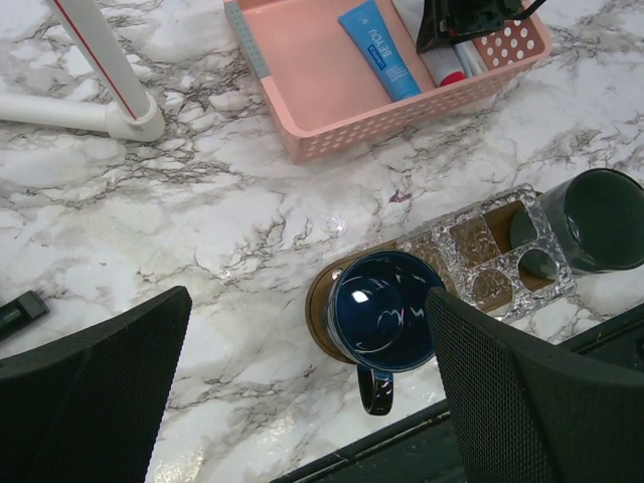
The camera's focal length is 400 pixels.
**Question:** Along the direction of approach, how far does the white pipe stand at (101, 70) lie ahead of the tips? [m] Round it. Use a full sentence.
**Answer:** Only counting the approach direction, the white pipe stand at (101, 70) is forward of the fingertip plane by 0.19 m.

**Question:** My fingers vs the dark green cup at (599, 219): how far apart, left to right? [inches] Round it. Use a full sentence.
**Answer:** The horizontal offset in the image from the tool tip to the dark green cup at (599, 219) is 11 in to the right.

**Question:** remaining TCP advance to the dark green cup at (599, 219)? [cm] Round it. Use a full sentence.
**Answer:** The dark green cup at (599, 219) lies ahead of the gripper tips, along the gripper axis, by 18 cm.

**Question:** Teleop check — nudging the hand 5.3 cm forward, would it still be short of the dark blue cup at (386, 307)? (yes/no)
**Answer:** Yes

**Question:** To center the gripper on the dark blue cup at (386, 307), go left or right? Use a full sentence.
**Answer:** To line up with the dark blue cup at (386, 307), the gripper must shift right.

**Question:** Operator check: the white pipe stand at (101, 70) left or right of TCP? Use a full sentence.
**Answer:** With the gripper as reference, the white pipe stand at (101, 70) sits to the left.

